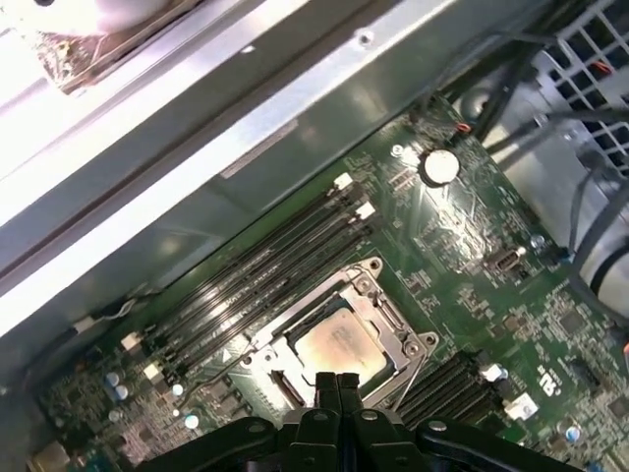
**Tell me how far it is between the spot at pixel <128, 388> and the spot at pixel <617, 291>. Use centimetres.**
About 30.9 centimetres.

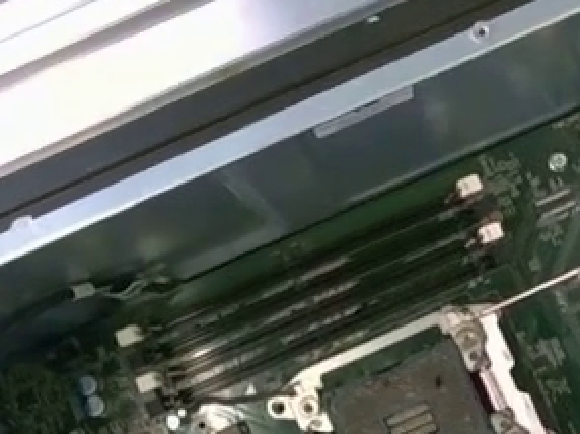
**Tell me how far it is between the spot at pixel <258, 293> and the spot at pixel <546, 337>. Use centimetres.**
About 11.9 centimetres.

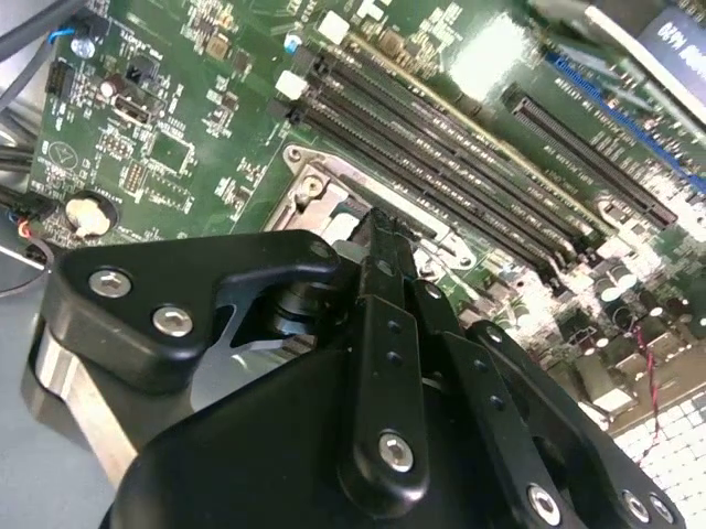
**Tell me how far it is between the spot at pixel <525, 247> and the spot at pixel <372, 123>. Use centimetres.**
About 9.2 centimetres.

